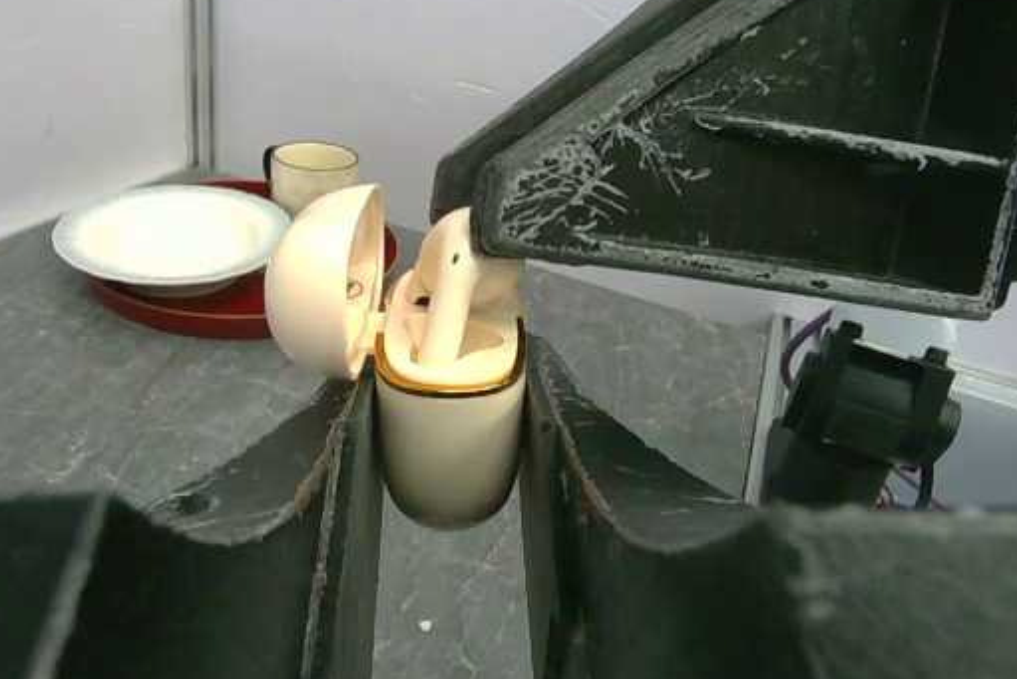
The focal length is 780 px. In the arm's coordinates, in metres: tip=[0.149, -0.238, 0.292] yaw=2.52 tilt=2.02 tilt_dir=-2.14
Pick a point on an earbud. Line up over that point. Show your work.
Earbud: pixel (456, 277)
Going straight down, the gripper lands at: (456, 358)
Error right in the image ~ -0.002 m
Error up in the image ~ -0.026 m (measured in the arm's xy plane; from this camera angle, the point appears above the landing spot)
Image right, in the arm's axes = (cos(yaw), sin(yaw)) = (cos(2.52), sin(2.52)) = (-0.813, 0.582)
Image up, in the arm's axes = (-sin(yaw), cos(yaw)) = (-0.582, -0.813)
Move = error right * image right + error up * image up = -0.002 * (-0.813, 0.582) + (-0.026) * (-0.582, -0.813) = (0.017, 0.020) m
New position = tip + move = (0.149, -0.238) + (0.017, 0.020) = (0.166, -0.218) m
Distance to move = sqrt(0.017**2 + 0.020**2) = 0.026 m
Lined up to begin with (within 0.02 m)? 0.026 >= 0.02, so no
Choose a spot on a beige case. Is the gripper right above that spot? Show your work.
Beige case: pixel (450, 415)
Going straight down, the gripper lands at: (456, 358)
Error right in the image ~ -0.002 m
Error up in the image ~ -0.040 m
Image right, in the arm's axes = (cos(yaw), sin(yaw)) = (cos(2.52), sin(2.52)) = (-0.813, 0.582)
Image up, in the arm's axes = (-sin(yaw), cos(yaw)) = (-0.582, -0.813)
Move = error right * image right + error up * image up = -0.002 * (-0.813, 0.582) + (-0.040) * (-0.582, -0.813) = (0.025, 0.031) m
New position = tip + move = (0.149, -0.238) + (0.025, 0.031) = (0.174, -0.207) m
Distance to move = sqrt(0.025**2 + 0.031**2) = 0.040 m
Lined up (within 0.02 m)? 0.040 >= 0.02, so no
